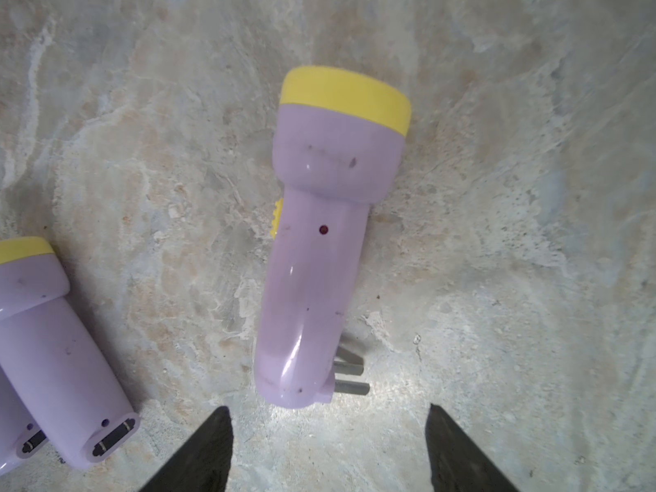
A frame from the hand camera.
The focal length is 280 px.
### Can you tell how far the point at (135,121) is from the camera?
about 15.0 centimetres

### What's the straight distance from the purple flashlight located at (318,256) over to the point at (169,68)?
about 12.3 centimetres

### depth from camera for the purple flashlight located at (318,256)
about 10.2 centimetres

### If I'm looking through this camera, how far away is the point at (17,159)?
about 16.9 centimetres

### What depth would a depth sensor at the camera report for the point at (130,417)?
about 16.4 centimetres

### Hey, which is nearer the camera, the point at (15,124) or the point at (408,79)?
the point at (408,79)

